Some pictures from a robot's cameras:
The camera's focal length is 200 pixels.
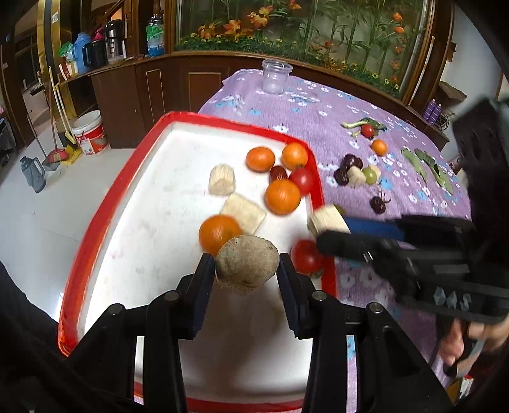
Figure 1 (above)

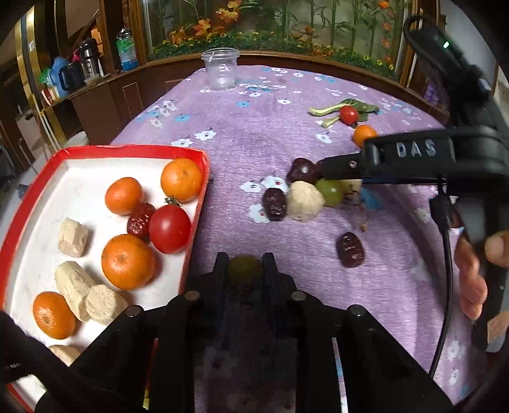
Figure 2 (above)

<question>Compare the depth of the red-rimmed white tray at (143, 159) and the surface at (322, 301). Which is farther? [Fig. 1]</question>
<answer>The red-rimmed white tray at (143, 159).</answer>
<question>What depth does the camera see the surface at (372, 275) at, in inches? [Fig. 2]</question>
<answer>4.7 inches.</answer>
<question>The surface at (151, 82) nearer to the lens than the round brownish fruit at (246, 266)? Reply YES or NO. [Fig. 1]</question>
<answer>NO.</answer>
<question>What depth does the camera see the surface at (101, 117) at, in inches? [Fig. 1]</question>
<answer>45.7 inches.</answer>
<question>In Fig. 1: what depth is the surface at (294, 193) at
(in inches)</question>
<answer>7.4 inches.</answer>
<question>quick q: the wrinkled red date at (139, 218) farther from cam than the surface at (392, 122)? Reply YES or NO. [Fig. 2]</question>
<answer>NO.</answer>
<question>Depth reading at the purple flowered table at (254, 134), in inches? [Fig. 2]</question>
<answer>9.1 inches.</answer>
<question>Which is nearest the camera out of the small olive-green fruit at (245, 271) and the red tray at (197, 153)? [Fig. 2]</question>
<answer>The small olive-green fruit.</answer>
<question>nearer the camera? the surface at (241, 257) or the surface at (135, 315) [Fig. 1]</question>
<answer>The surface at (135, 315).</answer>
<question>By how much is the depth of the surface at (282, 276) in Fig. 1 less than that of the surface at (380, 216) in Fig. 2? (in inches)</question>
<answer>2.1 inches.</answer>
